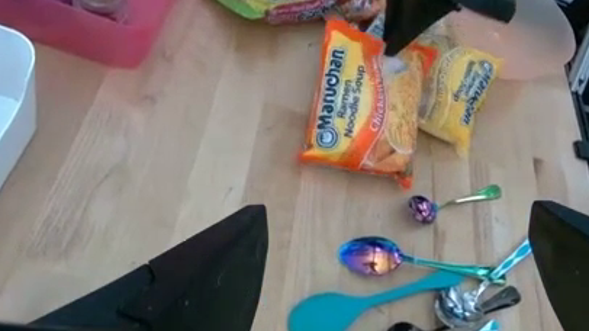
the point at (150,167) camera distance:
40.6 cm
which nearer the point at (264,39) or the point at (77,87):
The point at (77,87)
the point at (340,7) compared to the point at (154,234), nearer:
The point at (154,234)
measured depth of the point at (431,311):
41.5 cm
